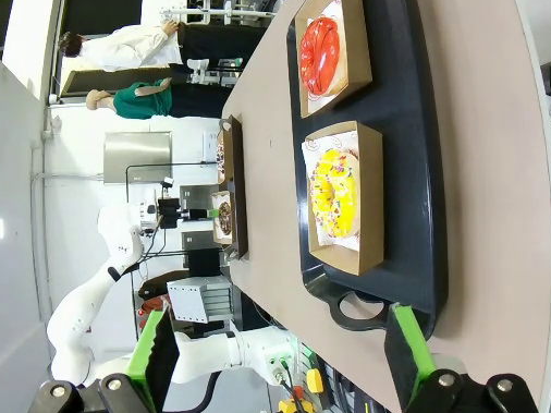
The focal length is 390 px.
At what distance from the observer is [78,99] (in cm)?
451.1

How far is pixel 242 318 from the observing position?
6.165 feet

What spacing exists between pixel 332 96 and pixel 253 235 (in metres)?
0.580

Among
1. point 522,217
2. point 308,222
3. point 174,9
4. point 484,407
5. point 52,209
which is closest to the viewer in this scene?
point 484,407

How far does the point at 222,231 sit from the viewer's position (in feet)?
3.594

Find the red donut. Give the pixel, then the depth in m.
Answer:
[321, 51], 0.414 m

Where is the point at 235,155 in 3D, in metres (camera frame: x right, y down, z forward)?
(-0.105, -0.135, 1.032)

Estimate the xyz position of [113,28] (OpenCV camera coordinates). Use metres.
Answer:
(-1.965, -2.168, 4.196)

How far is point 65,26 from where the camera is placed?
4020 millimetres

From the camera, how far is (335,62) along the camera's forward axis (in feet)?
1.292

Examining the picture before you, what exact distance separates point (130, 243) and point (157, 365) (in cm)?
103.0

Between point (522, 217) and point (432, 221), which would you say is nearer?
point (522, 217)

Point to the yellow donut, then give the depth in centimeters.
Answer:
(333, 196), 41.5 centimeters

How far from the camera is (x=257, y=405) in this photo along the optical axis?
471.1cm

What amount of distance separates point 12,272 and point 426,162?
3949mm

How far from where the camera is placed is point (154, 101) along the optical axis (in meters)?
2.925

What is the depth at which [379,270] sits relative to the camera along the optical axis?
0.393 metres

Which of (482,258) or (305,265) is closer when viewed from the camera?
(482,258)

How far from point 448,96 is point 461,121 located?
2.6 cm
